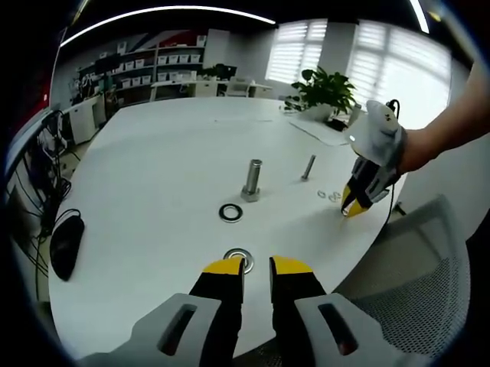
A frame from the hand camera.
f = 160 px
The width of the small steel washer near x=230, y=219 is 3.6 centimetres.
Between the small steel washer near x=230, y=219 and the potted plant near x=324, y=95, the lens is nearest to the small steel washer.
